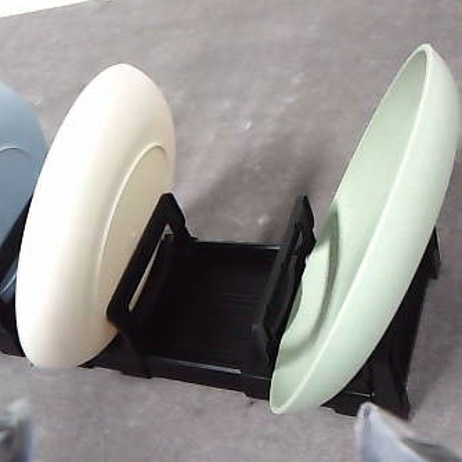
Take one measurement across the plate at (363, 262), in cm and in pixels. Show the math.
Physical span ≈ 16.3 cm
Opposite edges: (300, 408), (446, 66)
Apparent span = √((446 - 300)² + (408 - 66)²) = 372 px
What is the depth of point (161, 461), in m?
0.41
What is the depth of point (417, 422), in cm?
36.2
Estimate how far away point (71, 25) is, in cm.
82.2
